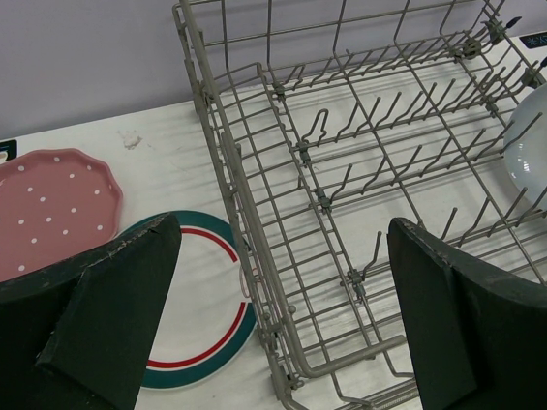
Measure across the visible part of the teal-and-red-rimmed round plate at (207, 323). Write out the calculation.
Real span ≈ 18.6 cm
Edges: (193, 382), (221, 219)
Span in the image = √((221 − 193)² + (382 − 219)²) = 165 px
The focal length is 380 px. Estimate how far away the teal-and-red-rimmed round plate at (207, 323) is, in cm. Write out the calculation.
Distance from the camera = focal length × real span ÷ span in the image = 380 × 18.6 ÷ 165 = 42.8 cm
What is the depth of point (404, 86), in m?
0.616
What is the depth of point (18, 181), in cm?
48.7
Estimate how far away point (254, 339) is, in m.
0.425
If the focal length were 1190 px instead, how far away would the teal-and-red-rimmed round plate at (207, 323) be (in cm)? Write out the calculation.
Distance from the camera = focal length × real span ÷ span in the image = 1190 × 18.6 ÷ 165 = 134.1 cm
